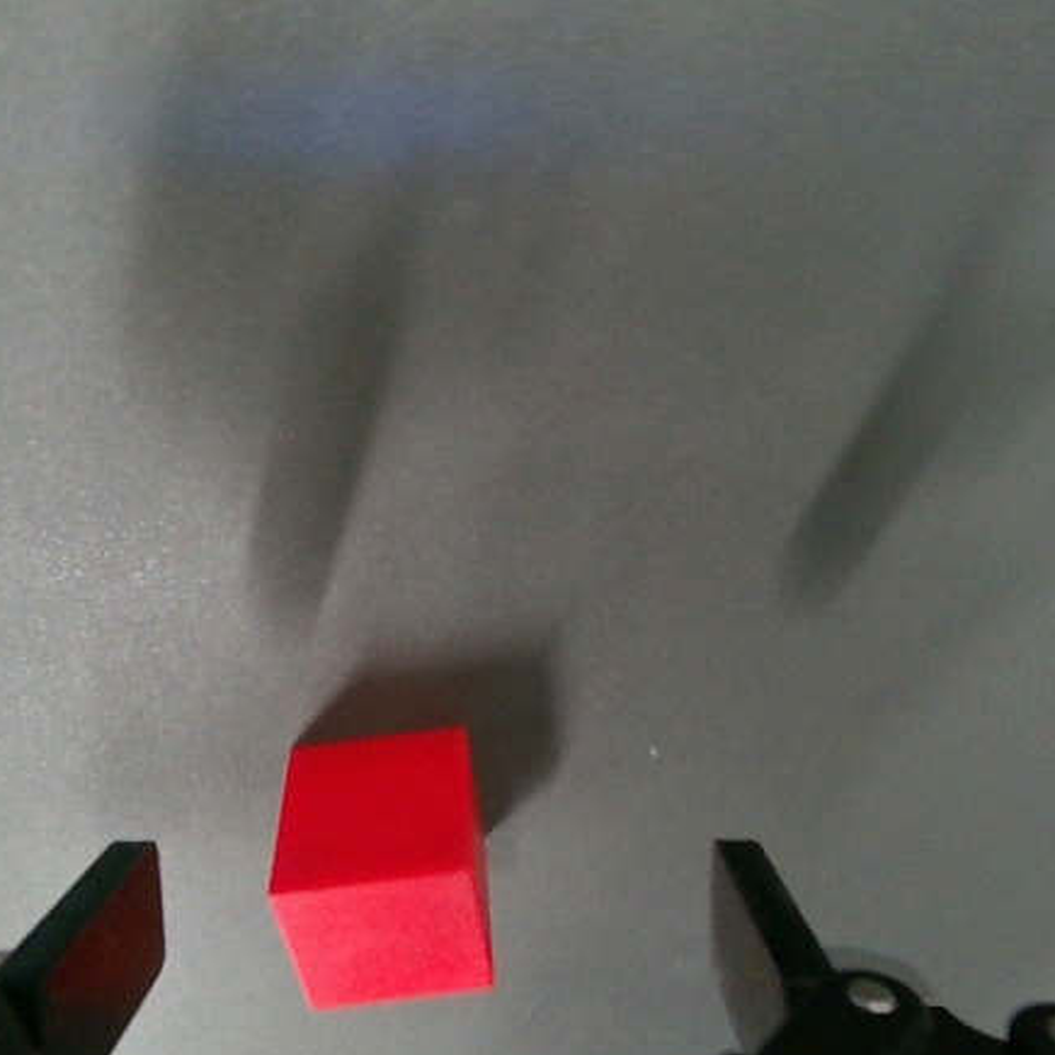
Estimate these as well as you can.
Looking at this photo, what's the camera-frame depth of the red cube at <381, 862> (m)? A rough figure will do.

Roughly 0.15 m.

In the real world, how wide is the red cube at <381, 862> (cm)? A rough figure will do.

About 4 cm, judging by the image.

